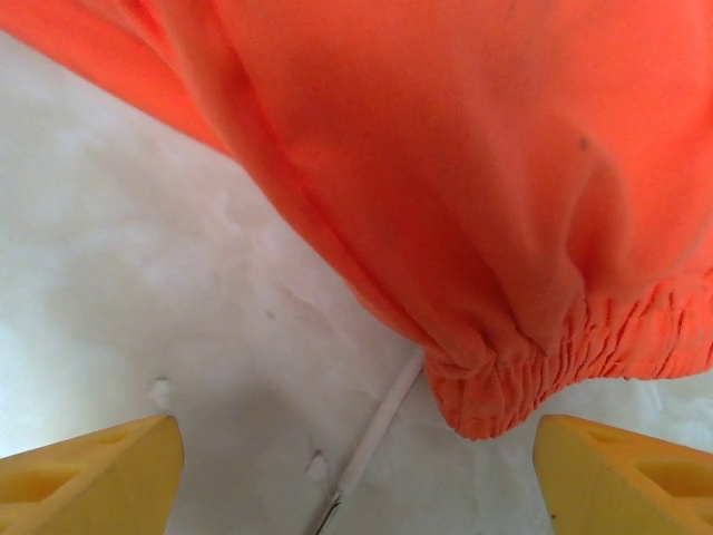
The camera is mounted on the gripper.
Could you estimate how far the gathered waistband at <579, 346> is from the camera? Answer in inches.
5.6
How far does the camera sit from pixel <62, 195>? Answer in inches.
4.4
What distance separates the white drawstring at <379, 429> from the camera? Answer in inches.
5.5
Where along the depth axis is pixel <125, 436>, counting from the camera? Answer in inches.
3.1
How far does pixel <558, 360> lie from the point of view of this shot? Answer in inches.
5.4
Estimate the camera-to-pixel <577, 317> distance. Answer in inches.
5.3
